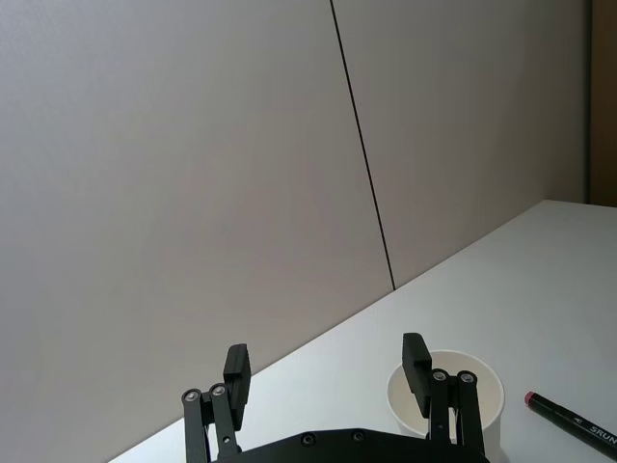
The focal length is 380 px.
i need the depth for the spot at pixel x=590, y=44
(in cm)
It's roughly 73.1 cm from the lens.
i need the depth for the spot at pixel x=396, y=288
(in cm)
It's roughly 65.1 cm from the lens.
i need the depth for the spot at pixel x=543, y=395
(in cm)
It's roughly 39.9 cm from the lens.
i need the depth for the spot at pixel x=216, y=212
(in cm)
It's roughly 47.8 cm from the lens.
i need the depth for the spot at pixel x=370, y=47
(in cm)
It's roughly 53.3 cm from the lens.
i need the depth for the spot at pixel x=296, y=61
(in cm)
It's roughly 49.0 cm from the lens.
